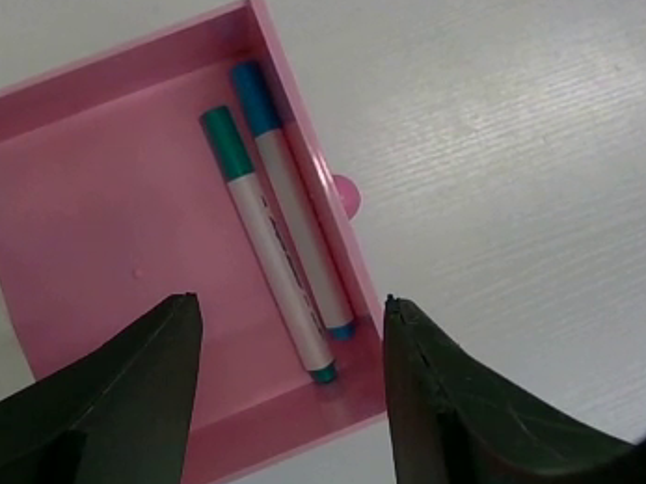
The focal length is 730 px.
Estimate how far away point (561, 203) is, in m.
0.40
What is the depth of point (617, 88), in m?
0.40
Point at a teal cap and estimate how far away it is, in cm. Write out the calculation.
Location: (222, 133)
Edges: (211, 109), (241, 176)
Apparent size = √((241 − 211)² + (176 − 109)²) = 73 px
Real size ≈ 3.0 cm
Distance = focal length × real size / apparent size = 730 × 3.0 / 73 = 30.0 cm
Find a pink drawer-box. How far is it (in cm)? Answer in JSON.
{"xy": [90, 164], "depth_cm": 30.3}
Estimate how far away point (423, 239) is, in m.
0.40
